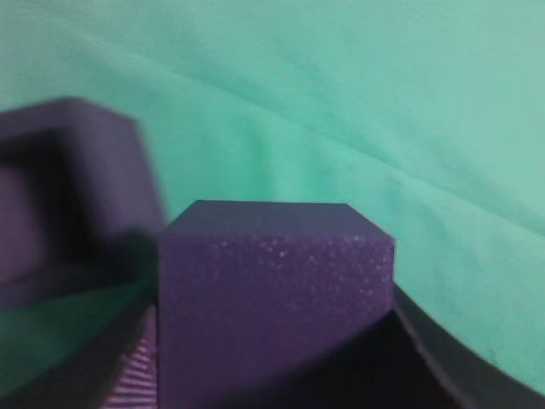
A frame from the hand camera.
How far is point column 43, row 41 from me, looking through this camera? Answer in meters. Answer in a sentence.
Point column 43, row 41 is at a depth of 0.256 meters.
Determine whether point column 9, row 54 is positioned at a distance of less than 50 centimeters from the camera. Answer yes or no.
yes
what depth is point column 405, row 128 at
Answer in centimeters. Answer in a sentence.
Point column 405, row 128 appears at a camera distance of 26.3 centimeters.
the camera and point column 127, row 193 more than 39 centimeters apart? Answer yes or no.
no
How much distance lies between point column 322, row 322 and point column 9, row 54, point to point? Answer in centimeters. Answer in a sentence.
distance from point column 322, row 322 to point column 9, row 54 is roughly 26.2 centimeters
